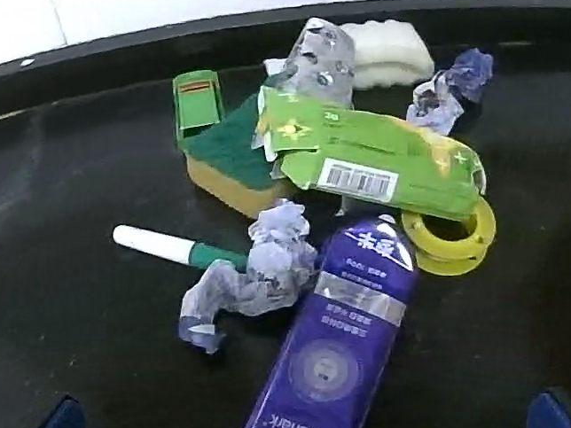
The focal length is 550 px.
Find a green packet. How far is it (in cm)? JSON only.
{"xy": [371, 157], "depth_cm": 27.0}
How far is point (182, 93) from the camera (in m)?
0.360
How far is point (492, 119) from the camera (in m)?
0.380
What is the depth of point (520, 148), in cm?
36.4
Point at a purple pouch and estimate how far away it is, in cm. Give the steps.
Location: (322, 385)
Opposite edges: (292, 325), (385, 362)
Size in the image = √((385 - 292)² + (362 - 325)²) = 100 px
Actual size ≈ 5.0 cm
Distance = focal length · actual size / size in the image = 550 · 5.0 / 100 = 27.5 cm
